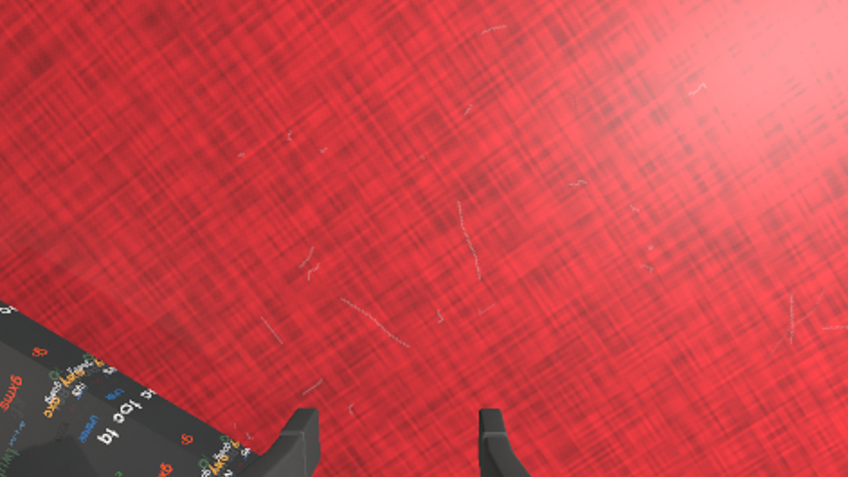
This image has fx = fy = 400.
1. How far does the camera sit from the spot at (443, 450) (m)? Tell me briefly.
0.169 metres.
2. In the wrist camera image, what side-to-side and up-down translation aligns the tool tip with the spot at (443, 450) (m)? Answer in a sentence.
Jog 0.018 metres right and 0.011 metres down.
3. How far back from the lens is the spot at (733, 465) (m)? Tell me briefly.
Roughly 0.169 metres from the viewpoint.
